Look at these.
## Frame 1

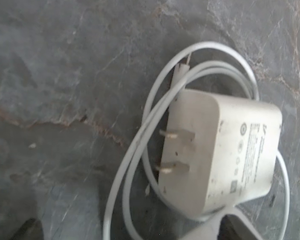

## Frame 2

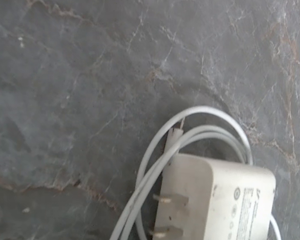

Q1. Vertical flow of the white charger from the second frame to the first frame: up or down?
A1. up

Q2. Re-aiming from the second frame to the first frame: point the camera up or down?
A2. down

